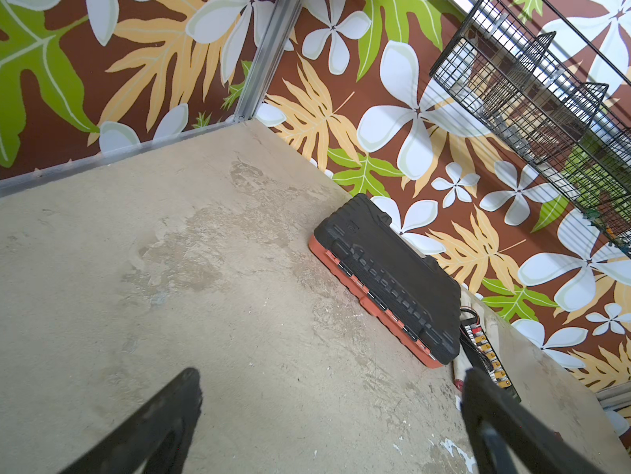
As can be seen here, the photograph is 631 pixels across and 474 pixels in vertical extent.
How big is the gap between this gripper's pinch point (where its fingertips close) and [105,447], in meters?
0.061

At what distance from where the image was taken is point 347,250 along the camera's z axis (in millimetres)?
383

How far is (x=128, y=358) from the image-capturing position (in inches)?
8.84

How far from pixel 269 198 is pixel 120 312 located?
0.259m

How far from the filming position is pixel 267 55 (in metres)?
0.567

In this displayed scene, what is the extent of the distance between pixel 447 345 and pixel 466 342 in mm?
113

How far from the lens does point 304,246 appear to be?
1.388 feet

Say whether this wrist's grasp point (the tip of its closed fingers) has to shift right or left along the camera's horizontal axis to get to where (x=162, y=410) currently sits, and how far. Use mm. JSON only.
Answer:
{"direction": "left", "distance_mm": 47}

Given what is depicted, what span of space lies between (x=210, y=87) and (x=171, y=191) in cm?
25.2

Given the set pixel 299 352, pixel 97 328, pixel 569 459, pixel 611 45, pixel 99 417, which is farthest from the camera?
pixel 611 45

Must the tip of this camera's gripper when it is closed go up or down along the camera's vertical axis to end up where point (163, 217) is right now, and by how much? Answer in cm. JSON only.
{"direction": "up", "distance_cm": 7.1}

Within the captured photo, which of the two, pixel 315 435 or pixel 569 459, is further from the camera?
pixel 315 435

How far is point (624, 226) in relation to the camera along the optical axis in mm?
493

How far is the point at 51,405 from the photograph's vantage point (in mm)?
189

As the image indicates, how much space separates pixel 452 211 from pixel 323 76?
0.414m

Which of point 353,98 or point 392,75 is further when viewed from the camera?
point 353,98

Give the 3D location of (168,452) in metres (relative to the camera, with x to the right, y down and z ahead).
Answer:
(-0.043, 0.060, 0.083)

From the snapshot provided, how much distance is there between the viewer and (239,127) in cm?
55.0

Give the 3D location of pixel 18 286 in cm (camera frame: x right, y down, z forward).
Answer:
(-22.6, 3.5, 21.8)

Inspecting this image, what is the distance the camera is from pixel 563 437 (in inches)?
18.58

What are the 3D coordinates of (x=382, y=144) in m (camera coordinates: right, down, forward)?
(0.156, -0.198, 0.600)

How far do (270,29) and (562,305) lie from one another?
90.5cm

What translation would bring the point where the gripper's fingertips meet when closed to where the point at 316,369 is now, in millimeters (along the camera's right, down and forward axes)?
(-3, 90, 208)

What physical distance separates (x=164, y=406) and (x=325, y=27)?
63.5 cm

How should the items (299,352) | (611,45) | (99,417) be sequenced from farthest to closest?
(611,45) > (299,352) > (99,417)

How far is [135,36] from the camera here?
32.0 centimetres

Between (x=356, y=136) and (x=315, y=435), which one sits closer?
(x=315, y=435)
